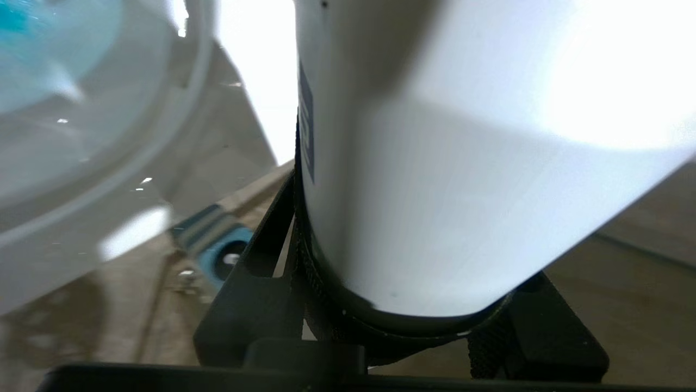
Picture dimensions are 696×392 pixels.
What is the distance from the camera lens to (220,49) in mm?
266

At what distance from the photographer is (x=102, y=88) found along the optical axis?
28.6 cm

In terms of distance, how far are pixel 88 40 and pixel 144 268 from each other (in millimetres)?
517

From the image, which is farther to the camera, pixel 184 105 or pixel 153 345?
pixel 153 345

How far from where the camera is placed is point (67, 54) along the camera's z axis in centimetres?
28.9

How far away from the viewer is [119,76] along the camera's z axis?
0.284 meters

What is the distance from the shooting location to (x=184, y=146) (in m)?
0.266

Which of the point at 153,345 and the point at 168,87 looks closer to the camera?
the point at 168,87

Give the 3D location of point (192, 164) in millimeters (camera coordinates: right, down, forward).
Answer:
(-123, -24, 273)

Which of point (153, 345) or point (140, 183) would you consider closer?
point (140, 183)

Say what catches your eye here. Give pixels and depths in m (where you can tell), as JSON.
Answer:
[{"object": "grey-and-blue brush holder", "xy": [220, 256], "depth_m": 0.605}, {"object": "bottle", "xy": [462, 179]}]

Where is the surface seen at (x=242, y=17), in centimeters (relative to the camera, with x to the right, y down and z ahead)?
(-8.1, -13.7, 26.6)

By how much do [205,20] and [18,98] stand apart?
0.571ft

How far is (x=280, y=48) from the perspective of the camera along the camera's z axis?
0.282 metres

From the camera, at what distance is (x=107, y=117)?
27.5cm

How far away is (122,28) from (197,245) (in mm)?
404

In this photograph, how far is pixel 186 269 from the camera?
0.718 meters

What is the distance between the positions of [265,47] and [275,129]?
2.57 inches
